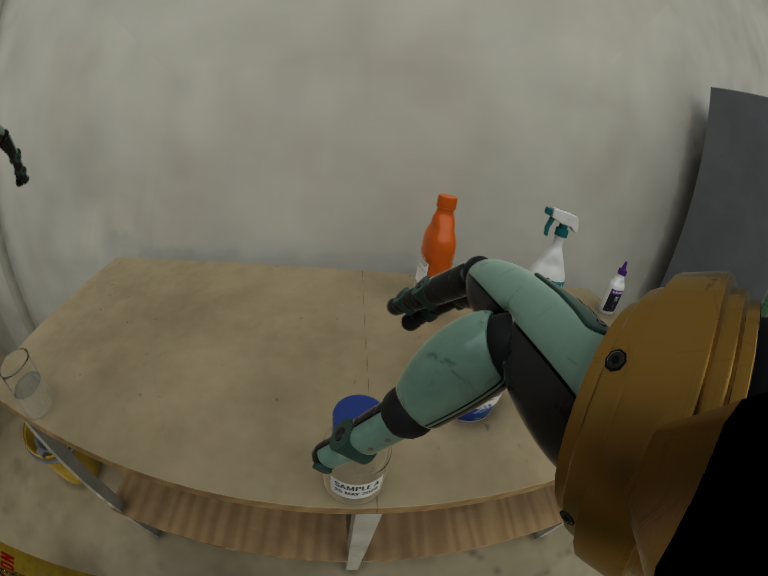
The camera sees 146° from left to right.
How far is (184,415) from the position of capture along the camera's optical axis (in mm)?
337

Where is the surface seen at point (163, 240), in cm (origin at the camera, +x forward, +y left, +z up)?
(74.1, 67.1, 14.4)

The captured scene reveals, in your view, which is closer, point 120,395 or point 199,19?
point 120,395

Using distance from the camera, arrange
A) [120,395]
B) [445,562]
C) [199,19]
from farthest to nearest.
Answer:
[445,562] → [199,19] → [120,395]

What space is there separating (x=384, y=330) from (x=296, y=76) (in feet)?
2.050

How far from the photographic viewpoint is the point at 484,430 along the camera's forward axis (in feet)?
1.291

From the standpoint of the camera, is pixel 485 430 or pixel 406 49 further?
pixel 406 49

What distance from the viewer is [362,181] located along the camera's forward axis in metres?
0.730

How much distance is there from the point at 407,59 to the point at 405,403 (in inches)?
30.18

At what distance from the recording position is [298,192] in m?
0.728

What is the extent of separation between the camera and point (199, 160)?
0.648 m

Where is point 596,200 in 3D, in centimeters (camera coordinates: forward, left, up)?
(79.3, -69.8, 28.7)

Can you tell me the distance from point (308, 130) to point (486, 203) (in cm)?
50.9

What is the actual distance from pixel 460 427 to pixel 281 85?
2.624 ft

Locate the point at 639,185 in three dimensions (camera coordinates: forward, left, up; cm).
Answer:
(76.8, -92.0, 36.9)

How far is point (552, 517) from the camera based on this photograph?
68.6 centimetres

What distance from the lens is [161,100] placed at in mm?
542

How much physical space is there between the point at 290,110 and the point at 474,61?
47.5 cm

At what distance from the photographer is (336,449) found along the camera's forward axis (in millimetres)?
98

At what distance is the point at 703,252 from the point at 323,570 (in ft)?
5.814

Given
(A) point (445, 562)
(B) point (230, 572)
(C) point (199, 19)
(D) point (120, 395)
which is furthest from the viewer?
(A) point (445, 562)

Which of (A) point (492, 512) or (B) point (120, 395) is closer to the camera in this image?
(B) point (120, 395)

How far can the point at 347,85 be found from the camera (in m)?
0.604
